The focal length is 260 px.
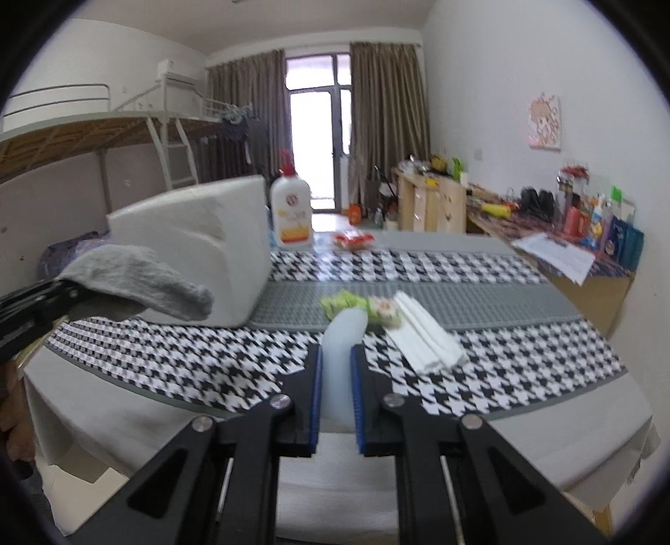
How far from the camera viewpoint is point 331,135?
3.320 meters

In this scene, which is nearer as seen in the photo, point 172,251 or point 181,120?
point 172,251

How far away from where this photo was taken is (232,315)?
10.98 inches

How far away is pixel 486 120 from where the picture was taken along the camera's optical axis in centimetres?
140.2

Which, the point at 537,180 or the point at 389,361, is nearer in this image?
the point at 389,361

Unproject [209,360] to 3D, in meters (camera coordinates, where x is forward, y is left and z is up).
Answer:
(0.241, 0.134, -0.079)

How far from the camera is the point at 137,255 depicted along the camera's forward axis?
5.35 inches

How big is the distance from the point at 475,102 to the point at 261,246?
7.401 ft

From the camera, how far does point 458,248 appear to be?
49.5 cm

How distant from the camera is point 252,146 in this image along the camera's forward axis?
297.8 cm

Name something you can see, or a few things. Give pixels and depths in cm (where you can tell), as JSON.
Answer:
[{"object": "red packet", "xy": [353, 241], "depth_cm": 48.2}, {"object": "houndstooth table mat", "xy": [523, 369], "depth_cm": 20.5}, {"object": "green packet", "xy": [343, 302]}, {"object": "white bottle", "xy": [291, 210], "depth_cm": 47.0}, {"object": "foam box", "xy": [209, 243], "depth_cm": 23.6}]

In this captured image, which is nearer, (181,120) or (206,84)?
(181,120)

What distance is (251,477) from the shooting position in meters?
0.046

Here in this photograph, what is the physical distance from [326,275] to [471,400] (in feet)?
0.927

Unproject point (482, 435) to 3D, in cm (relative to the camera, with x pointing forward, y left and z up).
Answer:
(5.5, -4.2, -4.3)

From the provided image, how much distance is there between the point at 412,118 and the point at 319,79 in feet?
4.922

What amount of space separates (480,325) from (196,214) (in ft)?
1.119

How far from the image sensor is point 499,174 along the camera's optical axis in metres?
1.394
